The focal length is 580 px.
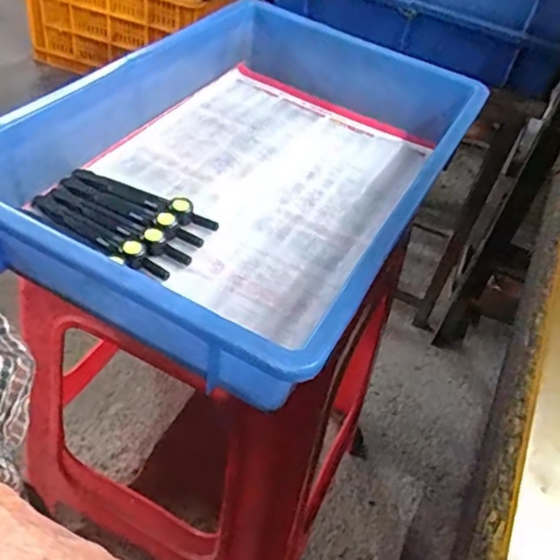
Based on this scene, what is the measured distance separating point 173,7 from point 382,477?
1275 millimetres

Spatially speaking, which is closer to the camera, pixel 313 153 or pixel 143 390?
pixel 313 153

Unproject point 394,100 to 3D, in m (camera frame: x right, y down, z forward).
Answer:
(0.129, -0.202, 0.649)

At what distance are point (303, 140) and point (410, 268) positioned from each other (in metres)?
0.72

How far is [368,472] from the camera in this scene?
34.50 inches

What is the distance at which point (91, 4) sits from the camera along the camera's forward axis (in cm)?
156.8

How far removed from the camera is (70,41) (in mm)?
1628

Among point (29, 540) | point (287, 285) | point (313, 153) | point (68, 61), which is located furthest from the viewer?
point (68, 61)

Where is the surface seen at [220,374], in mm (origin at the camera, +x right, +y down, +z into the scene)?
(-36, 57, 348)

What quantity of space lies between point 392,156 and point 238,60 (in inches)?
9.30

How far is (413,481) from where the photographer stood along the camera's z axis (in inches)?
34.27

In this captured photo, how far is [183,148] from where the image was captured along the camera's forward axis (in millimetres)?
556

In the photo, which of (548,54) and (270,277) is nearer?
(270,277)

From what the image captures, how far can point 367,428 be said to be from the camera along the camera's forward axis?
0.94 m

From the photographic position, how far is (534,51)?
0.74m

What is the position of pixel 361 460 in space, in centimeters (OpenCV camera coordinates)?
(12.5, 27.6, 88.3)

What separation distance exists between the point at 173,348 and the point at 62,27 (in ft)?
5.12

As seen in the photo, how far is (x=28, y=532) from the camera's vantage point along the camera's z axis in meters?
0.17

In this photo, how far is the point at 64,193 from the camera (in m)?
0.47

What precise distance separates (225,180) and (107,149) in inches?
4.39

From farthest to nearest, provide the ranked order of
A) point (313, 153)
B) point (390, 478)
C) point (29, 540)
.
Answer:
point (390, 478)
point (313, 153)
point (29, 540)

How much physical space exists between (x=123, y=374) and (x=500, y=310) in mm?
671

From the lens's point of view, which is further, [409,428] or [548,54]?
[409,428]
